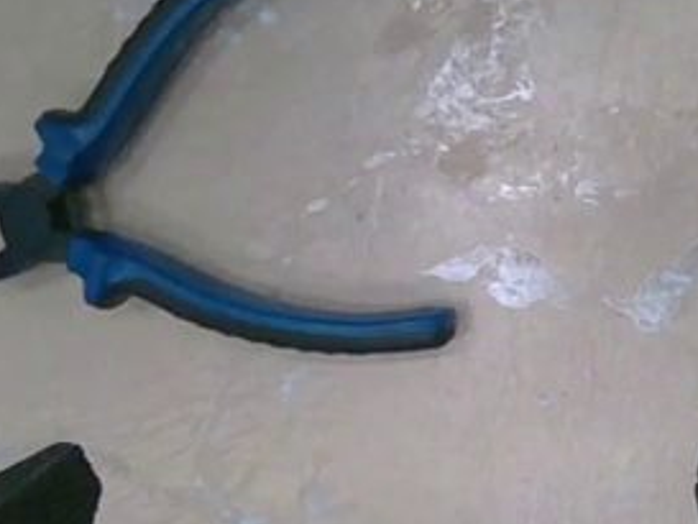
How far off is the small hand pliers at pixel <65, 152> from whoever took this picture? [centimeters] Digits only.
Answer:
31.2
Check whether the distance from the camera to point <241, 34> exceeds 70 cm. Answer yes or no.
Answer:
No.
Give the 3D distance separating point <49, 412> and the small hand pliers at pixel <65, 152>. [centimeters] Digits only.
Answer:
8.9
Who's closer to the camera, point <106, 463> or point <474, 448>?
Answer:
point <474, 448>
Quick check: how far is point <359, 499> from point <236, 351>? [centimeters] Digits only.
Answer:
5.6
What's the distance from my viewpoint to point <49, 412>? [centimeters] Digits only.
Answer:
35.4
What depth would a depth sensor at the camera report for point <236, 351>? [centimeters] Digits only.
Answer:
32.6
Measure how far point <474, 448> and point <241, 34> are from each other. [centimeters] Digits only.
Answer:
13.1
